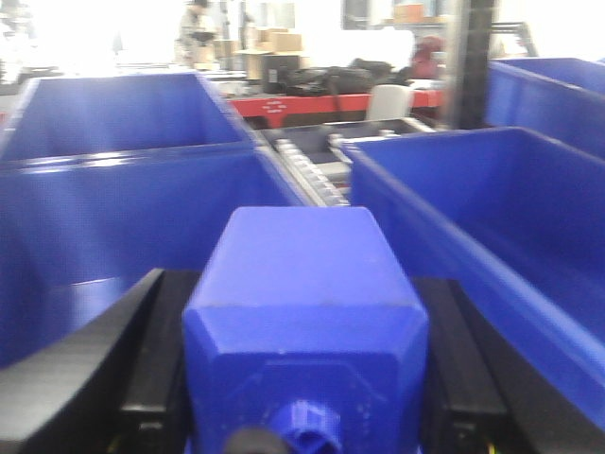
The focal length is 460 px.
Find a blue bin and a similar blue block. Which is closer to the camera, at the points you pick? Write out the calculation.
Blue bin: at (496, 210), depth: about 84.5 cm
Similar blue block: at (305, 317), depth: about 7.9 cm
Comparison: 7.9 < 84.5
Closer to the camera: similar blue block
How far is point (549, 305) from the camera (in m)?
0.363
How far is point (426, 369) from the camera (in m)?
0.084
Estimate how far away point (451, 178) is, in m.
0.810
